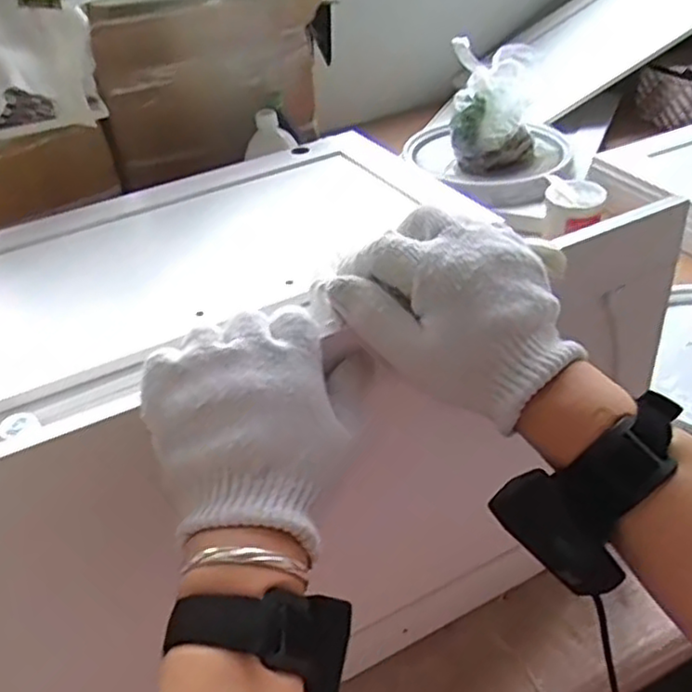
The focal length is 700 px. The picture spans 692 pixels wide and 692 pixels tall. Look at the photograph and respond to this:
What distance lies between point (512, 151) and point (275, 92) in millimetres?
400

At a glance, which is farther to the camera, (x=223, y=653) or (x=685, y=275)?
(x=685, y=275)

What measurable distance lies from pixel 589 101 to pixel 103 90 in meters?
0.942

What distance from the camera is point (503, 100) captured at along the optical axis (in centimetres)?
120.6

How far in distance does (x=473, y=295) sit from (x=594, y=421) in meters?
0.088

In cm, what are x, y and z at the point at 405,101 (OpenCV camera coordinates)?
(13.7, -56.3, 166.5)

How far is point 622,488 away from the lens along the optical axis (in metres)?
0.350

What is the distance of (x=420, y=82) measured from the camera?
5.258 feet

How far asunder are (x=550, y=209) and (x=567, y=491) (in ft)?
2.568

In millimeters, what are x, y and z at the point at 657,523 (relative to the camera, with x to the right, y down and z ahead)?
(154, 88, 342)

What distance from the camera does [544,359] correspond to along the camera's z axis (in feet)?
1.200

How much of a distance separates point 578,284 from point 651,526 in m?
0.211

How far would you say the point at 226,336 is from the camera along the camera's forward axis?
1.197 feet

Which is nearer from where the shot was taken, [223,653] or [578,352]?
[223,653]

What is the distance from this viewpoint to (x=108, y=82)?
1.045 m

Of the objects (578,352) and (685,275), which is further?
(685,275)

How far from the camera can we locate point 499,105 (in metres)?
1.195

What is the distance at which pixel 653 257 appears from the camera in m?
0.498

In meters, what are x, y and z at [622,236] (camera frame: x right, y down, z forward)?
(0.183, -0.072, 0.472)

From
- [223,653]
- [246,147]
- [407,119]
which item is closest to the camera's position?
[223,653]

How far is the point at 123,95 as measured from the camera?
1.053 meters

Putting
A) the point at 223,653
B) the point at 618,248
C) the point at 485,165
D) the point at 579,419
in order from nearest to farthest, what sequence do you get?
the point at 223,653 → the point at 579,419 → the point at 618,248 → the point at 485,165

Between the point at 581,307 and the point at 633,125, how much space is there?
1.091 m
